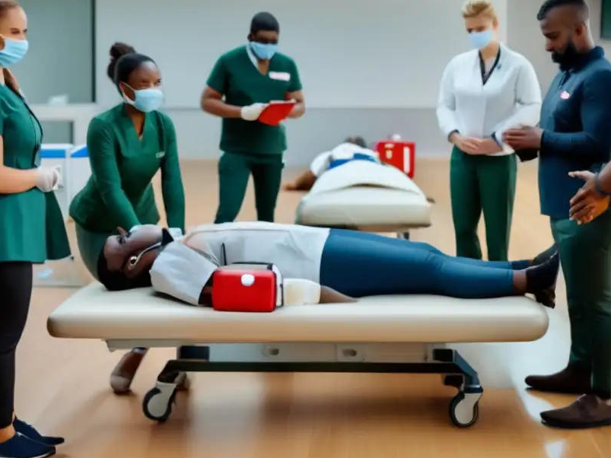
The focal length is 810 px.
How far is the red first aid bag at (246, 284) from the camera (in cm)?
229.9
